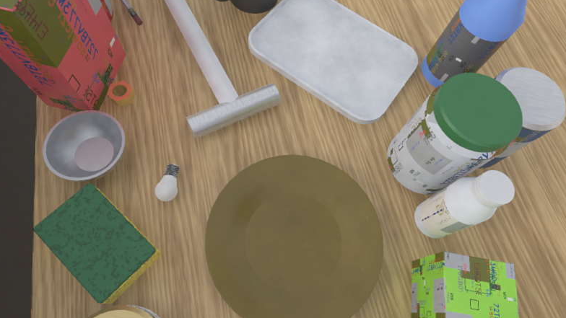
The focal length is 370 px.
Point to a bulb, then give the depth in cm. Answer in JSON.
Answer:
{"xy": [168, 184], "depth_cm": 38.7}

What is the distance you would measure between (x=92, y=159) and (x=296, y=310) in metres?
0.271

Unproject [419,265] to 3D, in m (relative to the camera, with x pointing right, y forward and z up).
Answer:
(0.139, 0.377, -0.108)

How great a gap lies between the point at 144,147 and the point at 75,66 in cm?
10.8

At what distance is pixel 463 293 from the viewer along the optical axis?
32.1 cm

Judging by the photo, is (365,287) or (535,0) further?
(535,0)

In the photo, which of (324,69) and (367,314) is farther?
(324,69)

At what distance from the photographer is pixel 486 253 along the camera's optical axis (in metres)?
0.409

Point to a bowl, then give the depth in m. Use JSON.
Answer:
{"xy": [84, 146], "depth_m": 0.413}

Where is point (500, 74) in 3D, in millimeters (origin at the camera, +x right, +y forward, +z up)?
(220, 371, 86)

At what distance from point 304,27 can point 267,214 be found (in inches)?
10.54

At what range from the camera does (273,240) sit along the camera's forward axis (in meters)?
0.391

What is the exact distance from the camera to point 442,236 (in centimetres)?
40.3

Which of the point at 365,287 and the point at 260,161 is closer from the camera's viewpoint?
the point at 365,287

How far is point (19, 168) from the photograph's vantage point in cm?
92.4

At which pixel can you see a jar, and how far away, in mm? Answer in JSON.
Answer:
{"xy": [454, 133], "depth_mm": 314}

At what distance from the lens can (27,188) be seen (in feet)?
3.102

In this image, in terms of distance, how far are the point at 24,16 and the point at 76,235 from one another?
195 mm

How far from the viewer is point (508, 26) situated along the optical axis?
0.380 m

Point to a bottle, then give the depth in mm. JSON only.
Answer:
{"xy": [481, 26], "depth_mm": 387}

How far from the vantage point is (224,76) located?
0.441m
